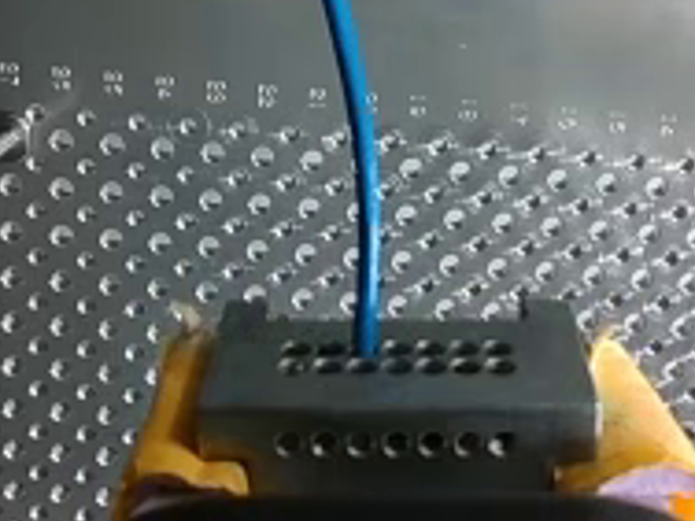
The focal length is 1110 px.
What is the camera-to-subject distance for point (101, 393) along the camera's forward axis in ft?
1.58

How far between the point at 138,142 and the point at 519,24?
0.16 metres

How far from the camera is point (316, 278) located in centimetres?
46.3

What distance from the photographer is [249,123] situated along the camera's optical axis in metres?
0.44

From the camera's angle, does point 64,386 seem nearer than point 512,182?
No

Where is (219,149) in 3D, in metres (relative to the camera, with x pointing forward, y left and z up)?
(0.447, 0.051, 0.045)

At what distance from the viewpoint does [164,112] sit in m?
0.44

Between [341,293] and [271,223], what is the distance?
0.139 ft

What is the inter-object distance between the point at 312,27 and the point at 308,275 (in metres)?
0.10

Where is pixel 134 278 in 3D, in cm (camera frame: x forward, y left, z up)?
(46.4, 8.8, -0.8)

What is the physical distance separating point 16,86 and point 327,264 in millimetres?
141

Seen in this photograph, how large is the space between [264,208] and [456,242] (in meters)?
0.08

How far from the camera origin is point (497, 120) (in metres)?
0.44

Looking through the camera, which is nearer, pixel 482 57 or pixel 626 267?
pixel 482 57

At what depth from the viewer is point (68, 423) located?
487 millimetres

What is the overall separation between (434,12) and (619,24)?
0.07 m

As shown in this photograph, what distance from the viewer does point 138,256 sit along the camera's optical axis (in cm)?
46.1

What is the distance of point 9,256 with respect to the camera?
0.46 meters

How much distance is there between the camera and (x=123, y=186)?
450mm

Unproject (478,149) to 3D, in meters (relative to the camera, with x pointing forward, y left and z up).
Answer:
(0.443, -0.053, 0.044)
